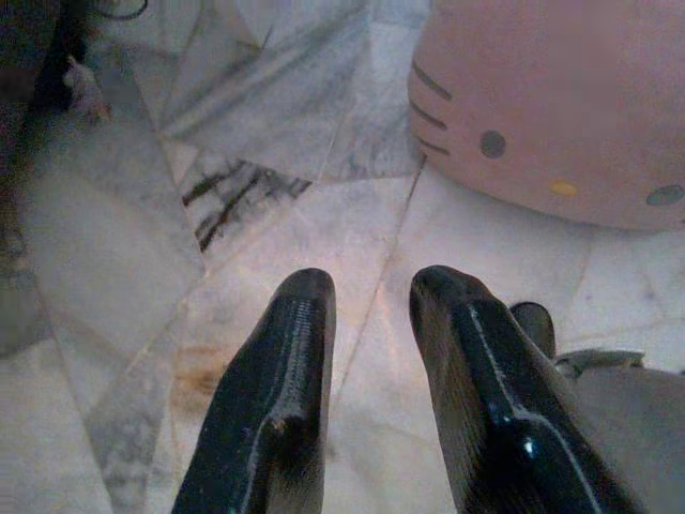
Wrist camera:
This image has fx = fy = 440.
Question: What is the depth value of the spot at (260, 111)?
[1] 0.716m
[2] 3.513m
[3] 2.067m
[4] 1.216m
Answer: 1

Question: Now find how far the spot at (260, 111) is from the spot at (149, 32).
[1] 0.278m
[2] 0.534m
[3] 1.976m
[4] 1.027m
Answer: 1

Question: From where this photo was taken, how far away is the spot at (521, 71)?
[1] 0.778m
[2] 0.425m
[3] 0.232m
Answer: 2

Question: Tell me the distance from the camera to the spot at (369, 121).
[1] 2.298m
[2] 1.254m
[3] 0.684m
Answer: 3

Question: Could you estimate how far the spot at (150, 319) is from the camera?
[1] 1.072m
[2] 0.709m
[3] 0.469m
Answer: 2

